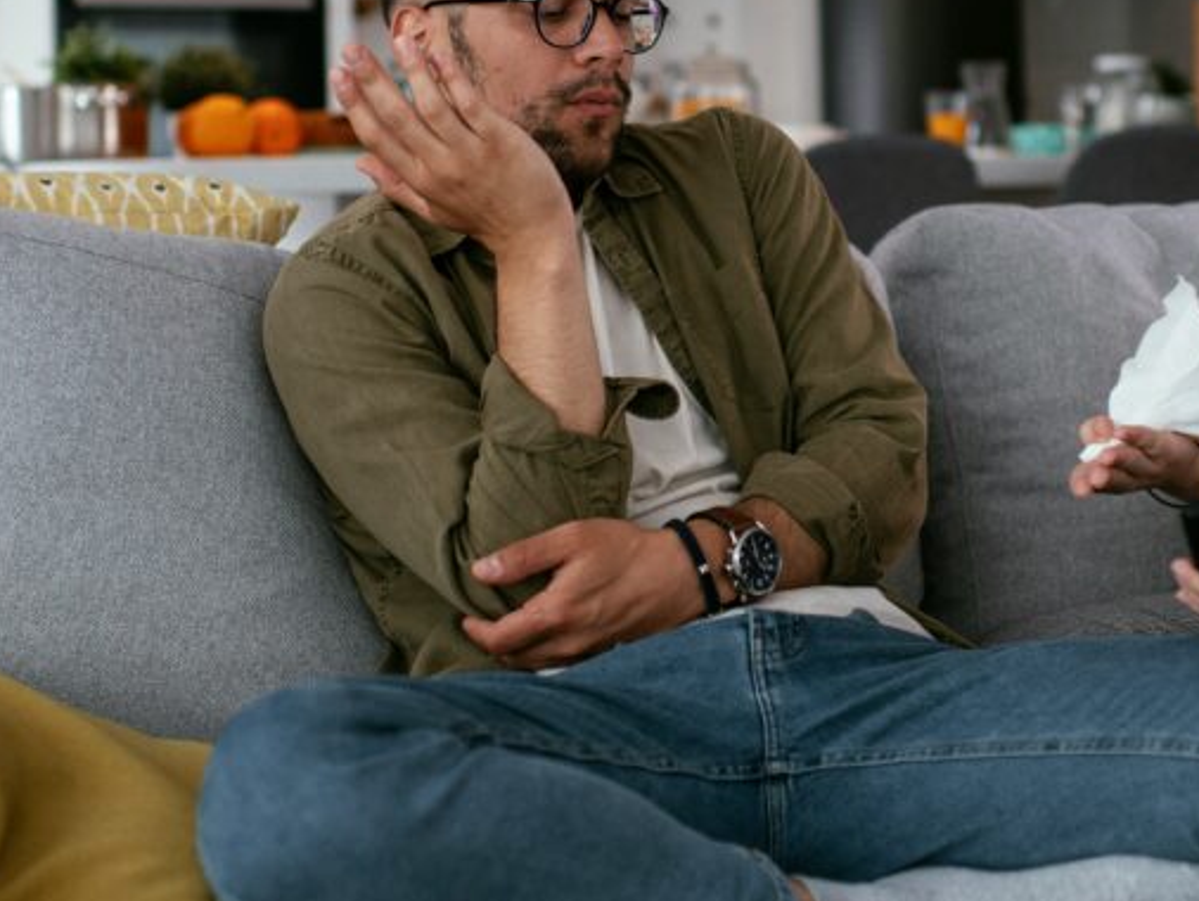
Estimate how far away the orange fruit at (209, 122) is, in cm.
420.7
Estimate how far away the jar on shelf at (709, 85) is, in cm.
499.2
